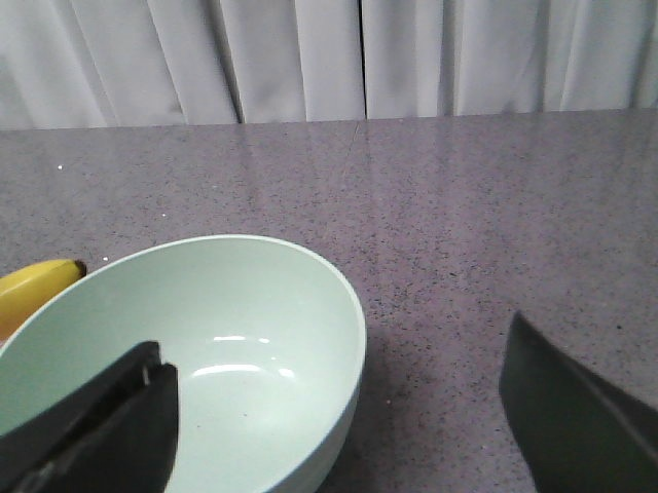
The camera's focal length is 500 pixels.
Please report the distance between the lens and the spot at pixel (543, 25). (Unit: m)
0.629 meters
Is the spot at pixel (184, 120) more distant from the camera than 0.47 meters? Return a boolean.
true
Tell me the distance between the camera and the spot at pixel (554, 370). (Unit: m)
0.093 meters
